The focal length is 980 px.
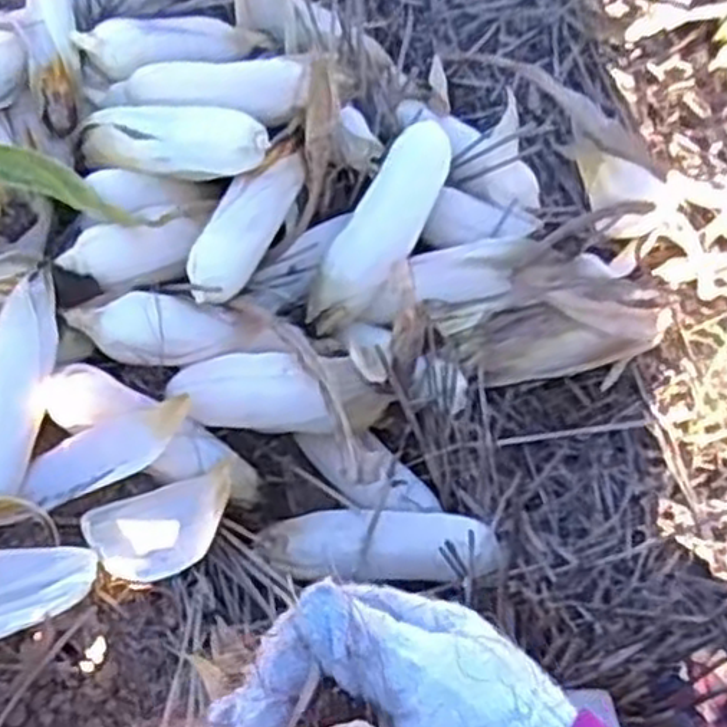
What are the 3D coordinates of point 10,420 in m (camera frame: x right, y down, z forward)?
(-0.301, 0.048, 0.804)

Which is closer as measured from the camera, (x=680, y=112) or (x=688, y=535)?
(x=688, y=535)

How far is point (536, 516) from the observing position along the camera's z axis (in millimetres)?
880

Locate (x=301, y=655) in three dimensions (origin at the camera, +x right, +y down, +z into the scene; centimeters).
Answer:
(-2.2, 10.3, 33.3)

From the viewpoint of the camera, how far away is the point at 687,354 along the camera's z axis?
3.234ft

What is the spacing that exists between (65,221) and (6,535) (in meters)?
0.333

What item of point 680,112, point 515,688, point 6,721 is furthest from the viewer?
point 680,112

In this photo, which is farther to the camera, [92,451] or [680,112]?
[680,112]

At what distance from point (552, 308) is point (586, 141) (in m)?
0.168

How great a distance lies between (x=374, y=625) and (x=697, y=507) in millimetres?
637

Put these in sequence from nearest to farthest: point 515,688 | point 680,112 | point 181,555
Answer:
point 515,688, point 181,555, point 680,112

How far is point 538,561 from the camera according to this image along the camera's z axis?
0.763 m

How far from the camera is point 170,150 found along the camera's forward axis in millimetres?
910

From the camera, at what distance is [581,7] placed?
3.873 feet

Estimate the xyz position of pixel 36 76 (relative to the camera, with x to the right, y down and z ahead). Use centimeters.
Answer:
(-32.5, -28.1, 97.4)

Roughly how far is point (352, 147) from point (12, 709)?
0.602 metres

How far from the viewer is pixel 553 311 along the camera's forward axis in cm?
92.4

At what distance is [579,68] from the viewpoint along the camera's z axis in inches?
45.57

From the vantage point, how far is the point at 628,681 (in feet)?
2.173

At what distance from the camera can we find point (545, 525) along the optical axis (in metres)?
0.879

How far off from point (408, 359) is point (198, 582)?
25.4 centimetres

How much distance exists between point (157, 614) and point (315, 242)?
369 mm

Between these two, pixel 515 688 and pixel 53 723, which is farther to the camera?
pixel 53 723
